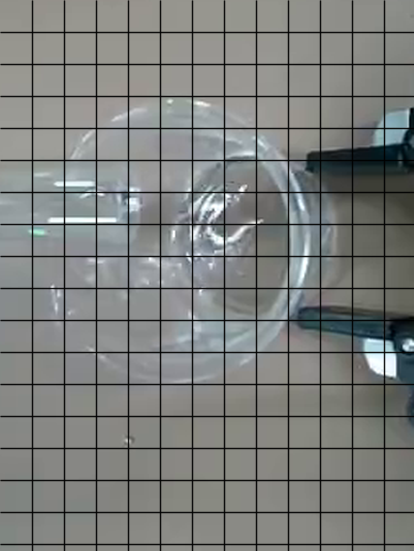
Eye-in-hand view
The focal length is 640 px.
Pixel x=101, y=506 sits 0.297m from the camera.
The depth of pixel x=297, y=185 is 0.230m.
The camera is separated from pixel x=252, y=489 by 0.274m.
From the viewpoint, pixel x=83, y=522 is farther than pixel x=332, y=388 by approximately 0.042m.
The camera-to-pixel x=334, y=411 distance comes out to 0.260m.
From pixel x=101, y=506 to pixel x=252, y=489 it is 0.074m.
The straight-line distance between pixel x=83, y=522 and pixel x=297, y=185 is 0.189m.
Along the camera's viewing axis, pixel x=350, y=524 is 0.262m out.
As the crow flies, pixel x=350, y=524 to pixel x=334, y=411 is 0.045m.
